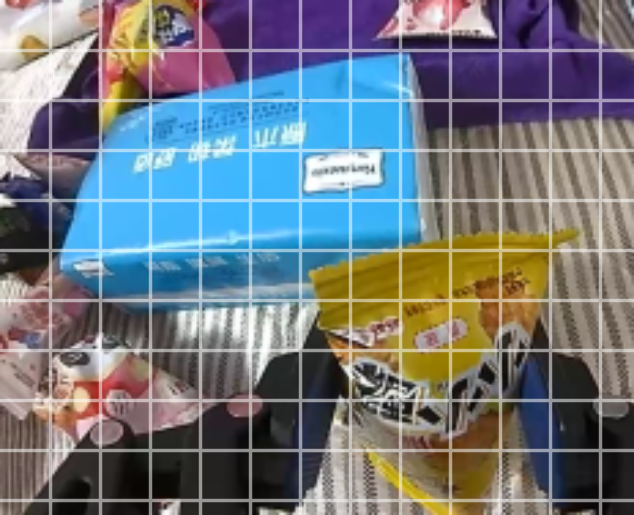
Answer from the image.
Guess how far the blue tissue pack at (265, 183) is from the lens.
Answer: 15.9 centimeters
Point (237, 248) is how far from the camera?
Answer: 15.6 centimeters
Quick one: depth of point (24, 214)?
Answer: 20.7 centimeters
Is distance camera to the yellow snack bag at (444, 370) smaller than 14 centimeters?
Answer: yes
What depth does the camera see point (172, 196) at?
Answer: 17.1 centimeters
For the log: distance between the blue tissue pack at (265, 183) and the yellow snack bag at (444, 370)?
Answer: 9.9 centimeters
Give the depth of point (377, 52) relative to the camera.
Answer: 25.0 centimeters
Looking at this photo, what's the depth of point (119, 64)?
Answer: 25.9 centimeters
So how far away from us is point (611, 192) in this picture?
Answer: 17.3 centimeters
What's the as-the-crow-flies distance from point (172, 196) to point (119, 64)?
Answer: 14.7 centimeters
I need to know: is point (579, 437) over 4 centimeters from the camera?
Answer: yes
